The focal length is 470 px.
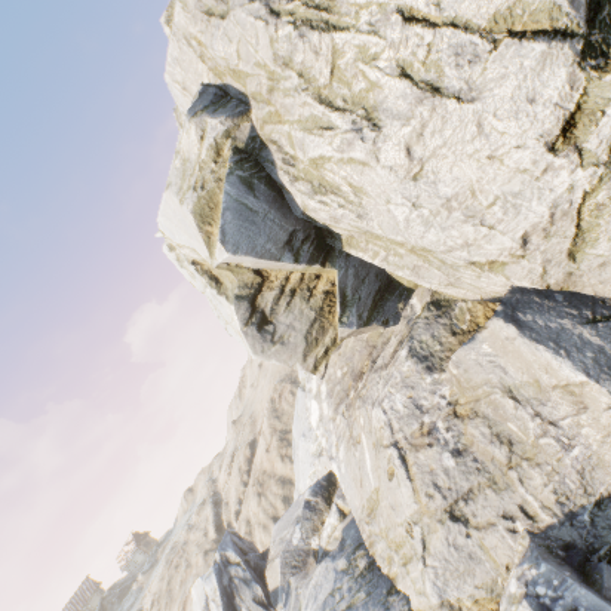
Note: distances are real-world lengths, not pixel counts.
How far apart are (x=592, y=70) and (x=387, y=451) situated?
1022 centimetres

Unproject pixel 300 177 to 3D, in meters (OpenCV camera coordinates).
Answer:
(-0.08, -3.45, 12.82)

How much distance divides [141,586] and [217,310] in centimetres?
4685

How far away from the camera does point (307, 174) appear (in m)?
12.6

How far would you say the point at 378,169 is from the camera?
34.3 feet

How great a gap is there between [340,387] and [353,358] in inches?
49.8

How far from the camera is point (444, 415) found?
1200 cm

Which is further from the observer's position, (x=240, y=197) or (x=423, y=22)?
(x=240, y=197)

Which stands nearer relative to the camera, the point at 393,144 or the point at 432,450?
the point at 393,144

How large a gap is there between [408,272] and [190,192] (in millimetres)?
7012

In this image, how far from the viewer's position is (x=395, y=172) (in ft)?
33.7

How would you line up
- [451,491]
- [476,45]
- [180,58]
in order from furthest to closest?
[180,58] > [451,491] > [476,45]

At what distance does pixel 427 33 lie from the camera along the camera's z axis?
27.4 feet

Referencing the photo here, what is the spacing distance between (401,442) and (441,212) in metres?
6.41

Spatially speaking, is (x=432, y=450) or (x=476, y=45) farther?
(x=432, y=450)

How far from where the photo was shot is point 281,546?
18.1 m

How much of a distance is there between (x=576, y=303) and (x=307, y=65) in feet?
25.8

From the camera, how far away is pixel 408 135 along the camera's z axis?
958 cm

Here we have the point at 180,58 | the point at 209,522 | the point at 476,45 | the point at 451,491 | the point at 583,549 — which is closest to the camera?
the point at 476,45

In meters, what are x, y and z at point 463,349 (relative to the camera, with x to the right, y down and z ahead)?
(3.95, 1.08, 11.41)

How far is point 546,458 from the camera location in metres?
9.87

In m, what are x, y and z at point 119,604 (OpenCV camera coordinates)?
(-21.36, 34.98, 59.12)

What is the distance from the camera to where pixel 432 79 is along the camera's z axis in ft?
28.4
